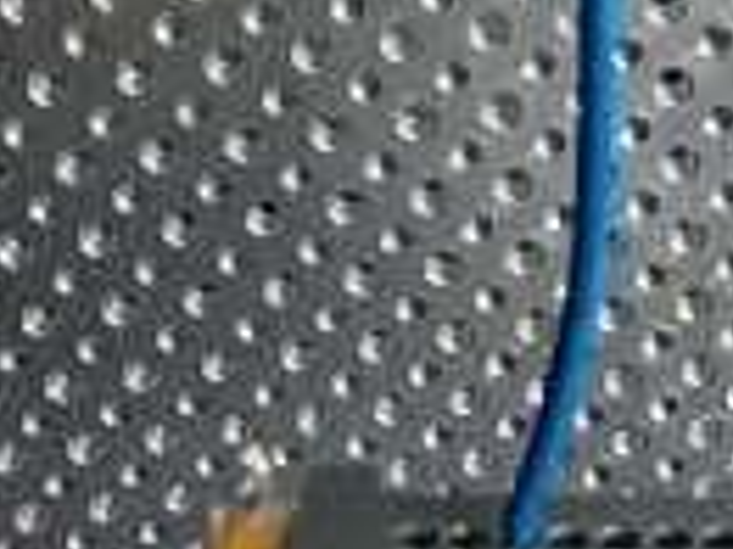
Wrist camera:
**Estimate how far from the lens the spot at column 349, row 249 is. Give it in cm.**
The camera is 41.1 centimetres from the spot at column 349, row 249.

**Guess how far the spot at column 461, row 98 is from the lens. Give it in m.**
The camera is 0.389 metres from the spot at column 461, row 98.

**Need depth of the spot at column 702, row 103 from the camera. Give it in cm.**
Somewhere near 38.6 centimetres.

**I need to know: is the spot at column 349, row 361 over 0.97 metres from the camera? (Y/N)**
N

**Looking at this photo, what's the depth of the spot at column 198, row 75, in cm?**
The spot at column 198, row 75 sits about 38.9 centimetres away.

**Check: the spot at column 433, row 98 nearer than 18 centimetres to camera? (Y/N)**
N

